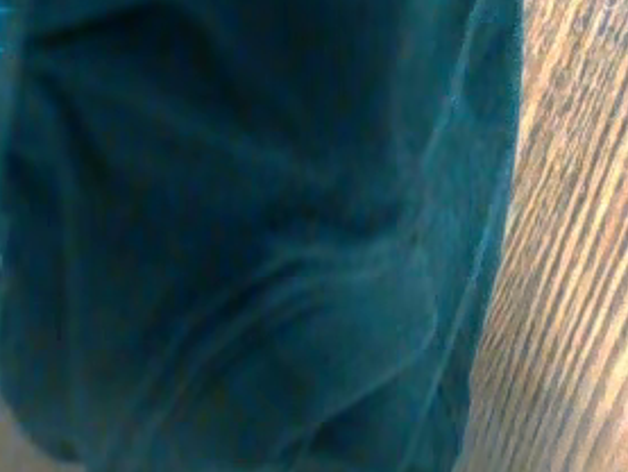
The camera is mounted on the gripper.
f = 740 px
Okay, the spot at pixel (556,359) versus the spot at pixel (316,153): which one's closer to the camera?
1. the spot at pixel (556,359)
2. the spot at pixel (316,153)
2.
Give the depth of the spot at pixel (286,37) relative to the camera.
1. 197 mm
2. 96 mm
2.
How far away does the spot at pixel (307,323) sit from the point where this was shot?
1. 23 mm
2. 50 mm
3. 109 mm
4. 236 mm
3.
